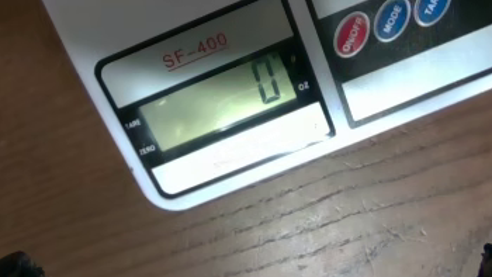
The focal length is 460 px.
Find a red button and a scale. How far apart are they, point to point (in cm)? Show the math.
Red button: at (350, 37), depth ≈ 15.4 cm
Scale: at (263, 48), depth ≈ 15.3 cm
Offset in the image plane ≈ 3.0 cm
Depth offset = 15.4 - 15.3 = 0.1 cm
Distance = sqrt(offset in the image plane^2 + depth offset^2) = sqrt(3.0^2 + 0.1^2) = 3.0 cm
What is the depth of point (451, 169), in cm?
18.5
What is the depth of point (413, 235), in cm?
19.1
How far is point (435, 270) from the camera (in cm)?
19.4
